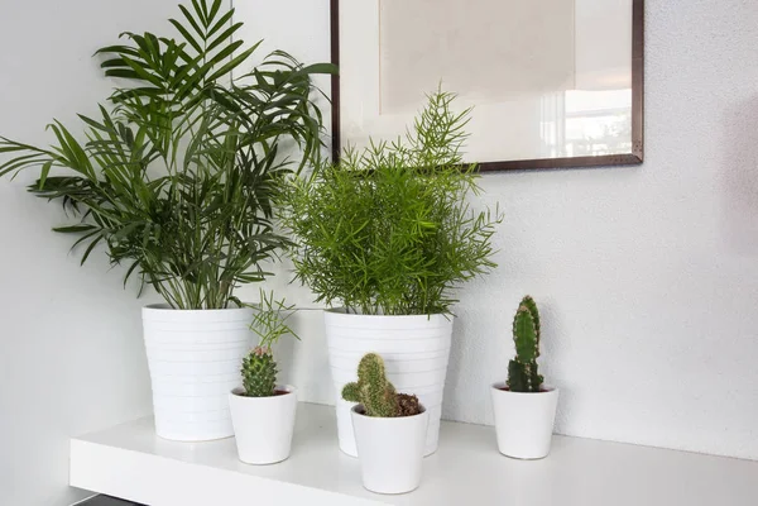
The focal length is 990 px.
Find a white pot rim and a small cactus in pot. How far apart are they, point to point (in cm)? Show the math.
White pot rim: at (393, 316), depth ≈ 104.2 cm
Small cactus in pot: at (264, 394), depth ≈ 106.2 cm
Difference across the image ≈ 16.2 cm
Depth difference = 106.2 - 104.2 = 2.0 cm
Total distance = sqrt(difference across the image^2 + depth difference^2) = sqrt(16.2^2 + 2.0^2) = 16.3 cm
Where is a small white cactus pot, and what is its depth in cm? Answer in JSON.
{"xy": [391, 450], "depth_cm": 95.0}
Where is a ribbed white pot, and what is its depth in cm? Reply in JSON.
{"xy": [401, 362], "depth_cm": 104.4}
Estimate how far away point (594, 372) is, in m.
1.13
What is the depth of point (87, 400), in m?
1.18
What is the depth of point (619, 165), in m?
1.10
